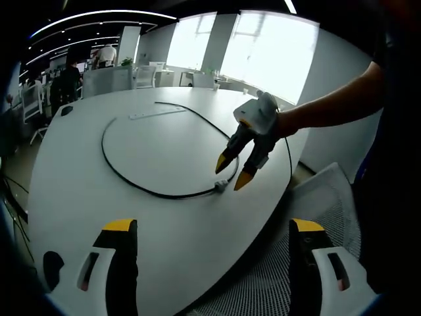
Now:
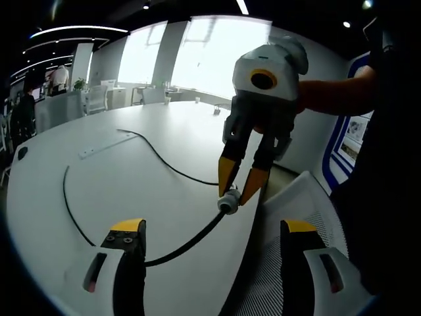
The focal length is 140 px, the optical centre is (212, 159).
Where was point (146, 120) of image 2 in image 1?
[194, 100]
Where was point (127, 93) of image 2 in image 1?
[176, 76]
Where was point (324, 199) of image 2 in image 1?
[348, 191]
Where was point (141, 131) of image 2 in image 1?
[190, 107]
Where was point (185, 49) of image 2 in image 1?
[235, 41]
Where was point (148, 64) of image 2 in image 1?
[198, 51]
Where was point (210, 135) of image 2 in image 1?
hidden
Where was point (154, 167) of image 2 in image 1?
[198, 137]
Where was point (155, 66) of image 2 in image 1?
[205, 54]
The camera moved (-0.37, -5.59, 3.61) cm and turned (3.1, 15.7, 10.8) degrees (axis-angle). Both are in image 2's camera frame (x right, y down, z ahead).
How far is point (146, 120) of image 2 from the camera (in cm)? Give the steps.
Match in image 1: (194, 100)
Lens distortion: too large to triangulate
Estimated depth ≈ 80.3 cm
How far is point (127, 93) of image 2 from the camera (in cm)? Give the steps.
Match in image 1: (176, 76)
Lens distortion: too large to triangulate
Estimated depth ≈ 320.7 cm
